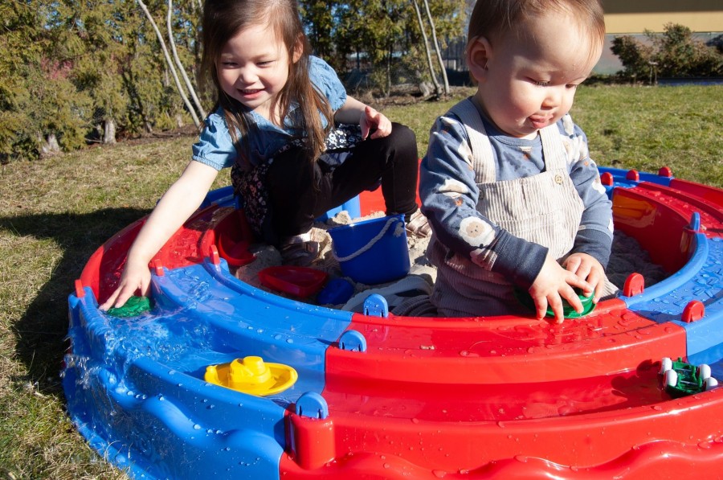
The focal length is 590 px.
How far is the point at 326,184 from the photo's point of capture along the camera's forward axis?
2.35m

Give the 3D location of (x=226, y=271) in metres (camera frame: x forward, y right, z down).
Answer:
(1.70, -0.39, 0.09)

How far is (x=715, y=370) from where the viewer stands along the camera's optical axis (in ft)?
4.08

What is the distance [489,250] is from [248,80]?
3.04 ft

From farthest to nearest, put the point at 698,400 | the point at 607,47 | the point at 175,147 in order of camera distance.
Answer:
the point at 607,47
the point at 175,147
the point at 698,400

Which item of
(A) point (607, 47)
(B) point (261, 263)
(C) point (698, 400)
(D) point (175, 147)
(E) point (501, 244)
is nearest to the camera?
(C) point (698, 400)

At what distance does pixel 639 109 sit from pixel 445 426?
6356mm

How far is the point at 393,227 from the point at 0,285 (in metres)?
1.55

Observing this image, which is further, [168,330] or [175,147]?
[175,147]

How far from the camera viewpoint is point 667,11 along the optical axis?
40.9ft

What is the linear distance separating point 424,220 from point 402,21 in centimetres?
716

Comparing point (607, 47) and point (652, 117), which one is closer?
point (652, 117)

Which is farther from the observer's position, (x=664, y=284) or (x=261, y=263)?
(x=261, y=263)

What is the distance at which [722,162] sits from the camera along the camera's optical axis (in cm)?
375

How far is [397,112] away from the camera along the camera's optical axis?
285 inches

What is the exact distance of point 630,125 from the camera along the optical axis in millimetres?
5320

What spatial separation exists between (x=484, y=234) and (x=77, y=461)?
41.1 inches

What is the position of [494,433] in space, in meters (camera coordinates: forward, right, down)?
(1.03, 0.23, 0.34)

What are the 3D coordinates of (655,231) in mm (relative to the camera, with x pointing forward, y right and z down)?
(2141, 1076, -32)

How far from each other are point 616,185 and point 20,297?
92.8 inches

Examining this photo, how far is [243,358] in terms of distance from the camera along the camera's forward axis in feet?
4.22

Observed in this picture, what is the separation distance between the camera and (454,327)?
129 centimetres

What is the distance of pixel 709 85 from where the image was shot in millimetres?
9109
